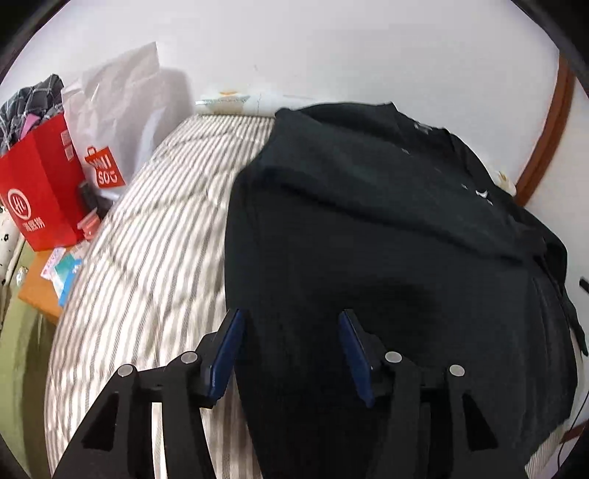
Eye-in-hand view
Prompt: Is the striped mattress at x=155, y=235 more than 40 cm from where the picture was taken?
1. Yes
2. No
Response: 2

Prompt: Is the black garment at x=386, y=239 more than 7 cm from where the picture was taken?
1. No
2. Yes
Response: 2

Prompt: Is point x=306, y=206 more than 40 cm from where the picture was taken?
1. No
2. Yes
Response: 1

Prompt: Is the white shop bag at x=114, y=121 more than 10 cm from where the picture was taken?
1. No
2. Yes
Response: 2

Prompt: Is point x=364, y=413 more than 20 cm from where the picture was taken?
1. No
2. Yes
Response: 1

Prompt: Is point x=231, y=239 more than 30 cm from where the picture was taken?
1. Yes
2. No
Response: 2

